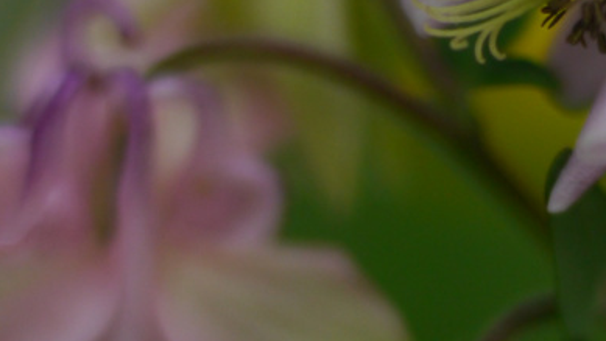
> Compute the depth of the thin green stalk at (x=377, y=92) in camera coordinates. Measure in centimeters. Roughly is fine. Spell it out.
Nineteen centimetres.
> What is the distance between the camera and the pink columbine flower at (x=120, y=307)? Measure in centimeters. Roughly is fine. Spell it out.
Twenty centimetres.
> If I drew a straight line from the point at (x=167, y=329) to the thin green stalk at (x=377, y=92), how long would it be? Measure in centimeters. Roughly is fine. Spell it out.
Two centimetres.
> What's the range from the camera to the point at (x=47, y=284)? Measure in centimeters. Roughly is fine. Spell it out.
Nineteen centimetres.
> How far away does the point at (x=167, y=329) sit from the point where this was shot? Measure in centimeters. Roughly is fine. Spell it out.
Twenty centimetres.
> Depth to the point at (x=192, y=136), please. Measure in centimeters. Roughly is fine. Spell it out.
Twenty centimetres.
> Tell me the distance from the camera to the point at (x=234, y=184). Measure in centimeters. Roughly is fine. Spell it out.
Twenty centimetres.
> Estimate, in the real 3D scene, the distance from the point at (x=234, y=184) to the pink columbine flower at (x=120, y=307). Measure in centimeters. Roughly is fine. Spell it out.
One centimetre.
